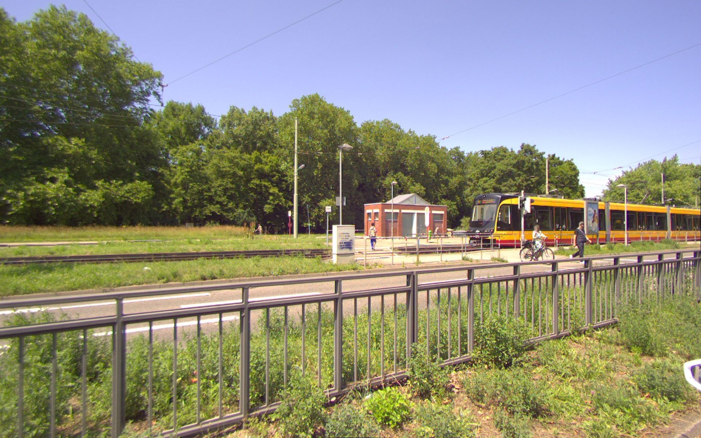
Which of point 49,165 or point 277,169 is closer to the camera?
point 49,165

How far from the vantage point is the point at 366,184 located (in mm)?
70809

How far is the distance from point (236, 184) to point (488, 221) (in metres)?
38.4

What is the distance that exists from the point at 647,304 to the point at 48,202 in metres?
40.1

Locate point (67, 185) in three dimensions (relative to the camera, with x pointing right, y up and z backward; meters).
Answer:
(-26.26, 3.15, -33.01)

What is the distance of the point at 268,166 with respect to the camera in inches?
2059

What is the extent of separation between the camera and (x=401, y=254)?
646 inches

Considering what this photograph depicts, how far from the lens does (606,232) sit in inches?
1095

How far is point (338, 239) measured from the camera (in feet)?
41.7

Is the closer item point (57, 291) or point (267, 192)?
point (57, 291)

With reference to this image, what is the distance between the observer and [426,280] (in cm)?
990

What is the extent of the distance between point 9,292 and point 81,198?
31.4m

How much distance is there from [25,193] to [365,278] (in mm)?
34184

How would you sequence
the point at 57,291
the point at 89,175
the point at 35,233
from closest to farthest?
the point at 57,291 < the point at 35,233 < the point at 89,175

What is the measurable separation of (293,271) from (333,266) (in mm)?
1438

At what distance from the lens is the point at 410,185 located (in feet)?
226

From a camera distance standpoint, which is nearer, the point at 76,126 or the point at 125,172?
the point at 125,172

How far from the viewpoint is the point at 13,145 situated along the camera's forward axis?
3277 cm

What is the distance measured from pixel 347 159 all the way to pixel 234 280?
50.9 m

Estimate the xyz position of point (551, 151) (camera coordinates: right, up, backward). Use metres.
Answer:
(42.48, 14.47, -77.02)

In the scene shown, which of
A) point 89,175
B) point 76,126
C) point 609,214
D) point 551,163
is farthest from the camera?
point 551,163

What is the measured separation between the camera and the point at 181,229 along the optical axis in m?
35.3

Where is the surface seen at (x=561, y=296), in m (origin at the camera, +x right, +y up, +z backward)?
(3.67, -1.27, -6.32)
